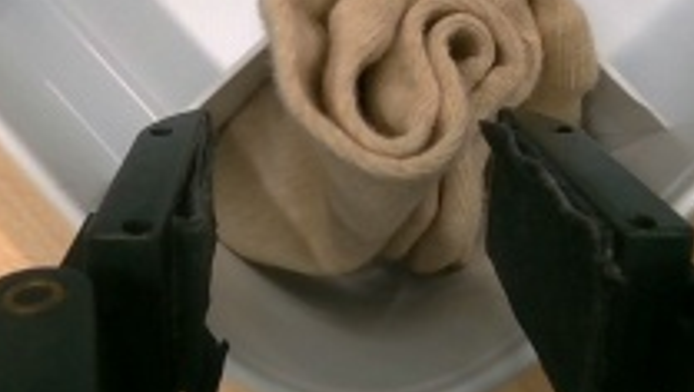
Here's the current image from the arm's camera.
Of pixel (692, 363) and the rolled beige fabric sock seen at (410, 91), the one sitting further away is the rolled beige fabric sock seen at (410, 91).
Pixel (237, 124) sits 13.0 centimetres from the camera.
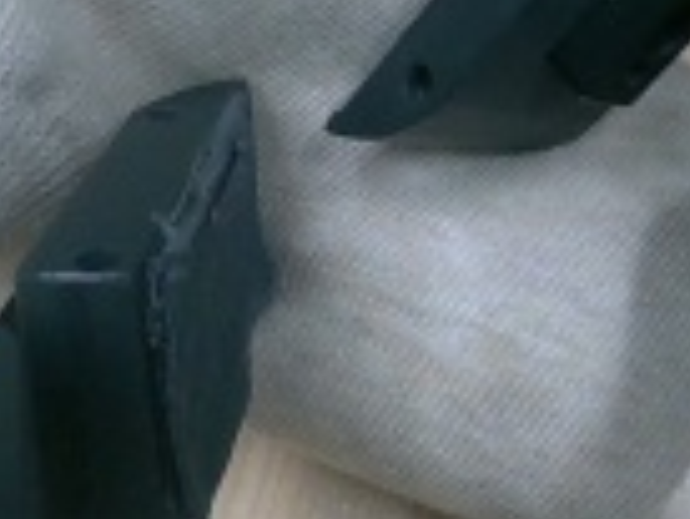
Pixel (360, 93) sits 8.8 centimetres from the camera.
